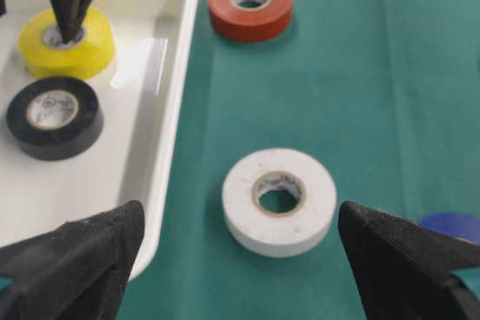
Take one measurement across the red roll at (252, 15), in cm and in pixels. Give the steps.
Actual size ≈ 6.9 cm
Edge pixels: (210, 15), (291, 15)
Apparent size = 291 − 210 = 81 px
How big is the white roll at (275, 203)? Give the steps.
Actual size ≈ 7.5 cm
Edge pixels: (223, 203), (336, 203)
Apparent size = 336 − 223 = 113 px
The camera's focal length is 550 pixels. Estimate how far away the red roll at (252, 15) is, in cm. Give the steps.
Depth = focal length × actual size ÷ apparent size = 550 × 6.9 ÷ 81 = 46.9 cm
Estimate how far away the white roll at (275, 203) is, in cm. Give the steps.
Depth = focal length × actual size ÷ apparent size = 550 × 7.5 ÷ 113 = 36.5 cm
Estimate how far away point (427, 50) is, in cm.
46.4
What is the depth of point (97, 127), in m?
0.413
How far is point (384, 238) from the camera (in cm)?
12.7
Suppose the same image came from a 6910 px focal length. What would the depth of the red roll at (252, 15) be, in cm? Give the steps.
Depth = focal length × actual size ÷ apparent size = 6910 × 6.9 ÷ 81 = 588.6 cm
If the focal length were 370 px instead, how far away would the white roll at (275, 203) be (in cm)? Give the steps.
Depth = focal length × actual size ÷ apparent size = 370 × 7.5 ÷ 113 = 24.6 cm
